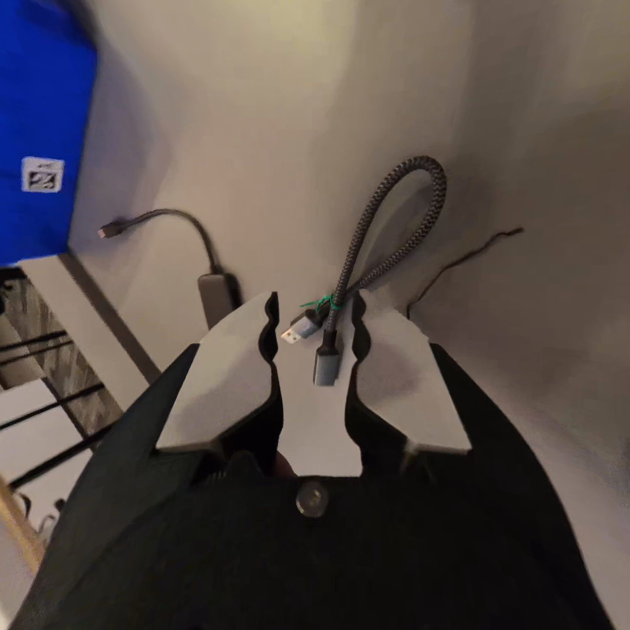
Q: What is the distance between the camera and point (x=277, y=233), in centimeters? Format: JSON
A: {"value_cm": 19.3}
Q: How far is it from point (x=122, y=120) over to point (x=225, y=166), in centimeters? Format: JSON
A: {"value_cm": 13.1}
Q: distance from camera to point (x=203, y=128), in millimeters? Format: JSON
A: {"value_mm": 198}
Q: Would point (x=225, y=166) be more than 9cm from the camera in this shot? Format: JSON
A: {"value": true}
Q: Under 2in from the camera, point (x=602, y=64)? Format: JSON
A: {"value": false}
